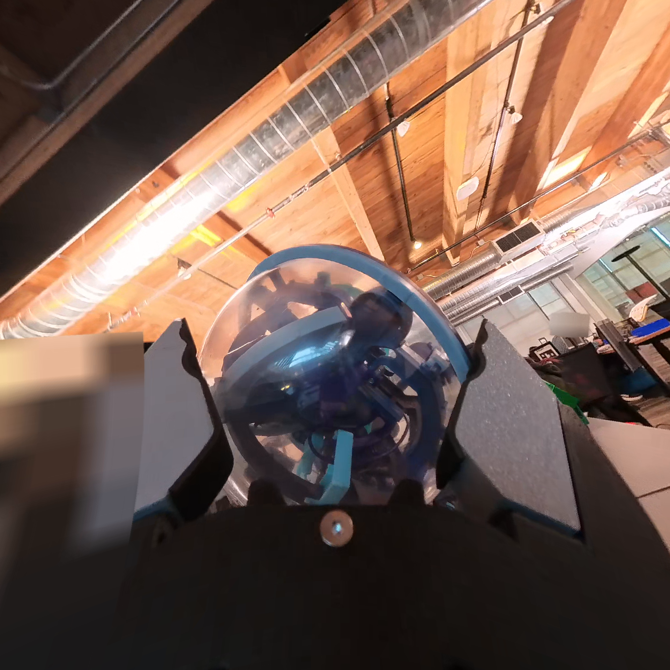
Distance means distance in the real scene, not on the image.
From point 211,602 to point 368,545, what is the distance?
0.98 inches

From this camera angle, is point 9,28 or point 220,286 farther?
point 220,286

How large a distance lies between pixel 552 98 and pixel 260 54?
373.9cm

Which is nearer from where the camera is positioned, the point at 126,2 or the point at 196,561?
the point at 196,561

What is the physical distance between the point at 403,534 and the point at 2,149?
2753mm

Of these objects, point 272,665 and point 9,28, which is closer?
point 272,665

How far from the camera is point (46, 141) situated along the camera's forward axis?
153.7cm

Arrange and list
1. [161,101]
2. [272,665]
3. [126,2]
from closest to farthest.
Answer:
[272,665] → [161,101] → [126,2]

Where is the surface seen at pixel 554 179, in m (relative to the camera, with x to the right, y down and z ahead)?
(3.714, -2.629, 4.753)

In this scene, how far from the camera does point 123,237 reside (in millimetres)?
1747

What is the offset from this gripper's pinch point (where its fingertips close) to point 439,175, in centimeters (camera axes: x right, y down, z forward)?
(132.5, -201.0, 341.0)

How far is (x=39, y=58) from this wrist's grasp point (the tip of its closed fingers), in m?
2.497

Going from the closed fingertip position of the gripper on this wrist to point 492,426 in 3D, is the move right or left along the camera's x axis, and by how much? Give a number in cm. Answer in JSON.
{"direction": "right", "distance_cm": 4.2}

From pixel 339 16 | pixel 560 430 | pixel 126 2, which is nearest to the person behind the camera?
pixel 560 430

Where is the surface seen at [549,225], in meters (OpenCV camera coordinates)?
(3.452, -1.753, 4.518)

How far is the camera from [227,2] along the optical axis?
3.823 ft

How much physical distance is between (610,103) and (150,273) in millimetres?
6098

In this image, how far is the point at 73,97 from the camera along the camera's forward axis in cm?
145.4

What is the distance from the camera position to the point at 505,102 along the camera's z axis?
2.901 m

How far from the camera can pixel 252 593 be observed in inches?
1.66

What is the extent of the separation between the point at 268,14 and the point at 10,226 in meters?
1.670

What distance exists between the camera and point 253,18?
3.627 feet

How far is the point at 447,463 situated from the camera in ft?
0.234

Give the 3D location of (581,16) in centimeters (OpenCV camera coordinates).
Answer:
(216.0, -279.7, 246.6)

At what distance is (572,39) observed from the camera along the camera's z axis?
8.625ft

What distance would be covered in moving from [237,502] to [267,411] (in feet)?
0.162

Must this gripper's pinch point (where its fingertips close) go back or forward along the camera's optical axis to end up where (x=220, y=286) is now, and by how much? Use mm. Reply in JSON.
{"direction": "forward", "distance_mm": 3556}
